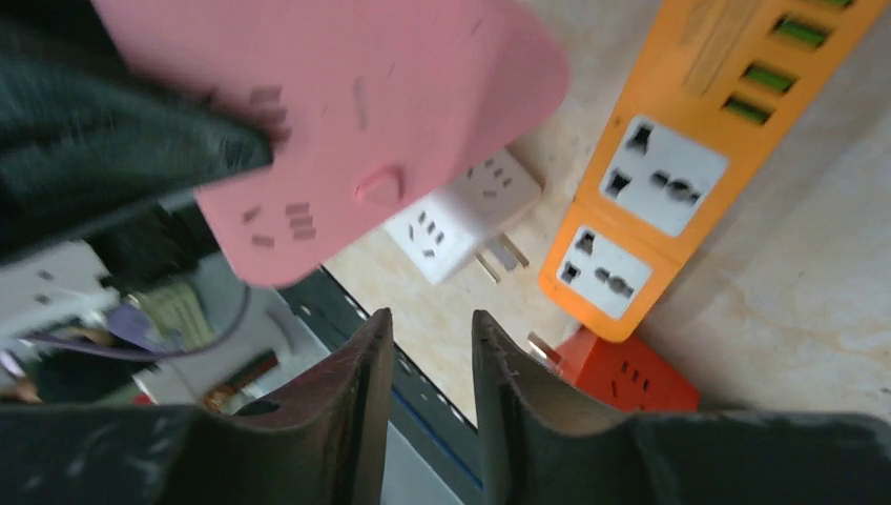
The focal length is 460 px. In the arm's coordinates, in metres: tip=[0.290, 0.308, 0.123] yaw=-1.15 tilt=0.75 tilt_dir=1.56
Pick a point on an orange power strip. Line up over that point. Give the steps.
Orange power strip: at (741, 58)
Spot straight below the gripper: (551, 228)
Gap right in the picture ~ 0.052 m
Gap up in the picture ~ 0.077 m
Picture right, in the arm's axes = (cos(yaw), sin(yaw)) = (cos(-1.15), sin(-1.15)) = (0.408, -0.913)
Picture up, in the arm's axes = (-sin(yaw), cos(yaw)) = (0.913, 0.408)
Move = gap right * picture right + gap up * picture up = 0.052 * (0.408, -0.913) + 0.077 * (0.913, 0.408) = (0.092, -0.016) m
Target = tip + move = (0.290, 0.308) + (0.092, -0.016) = (0.382, 0.292) m
Length of the move = sqrt(0.092**2 + (-0.016)**2) = 0.093 m
Lined up to begin with (within 0.02 m)? 0.093 >= 0.02, so no
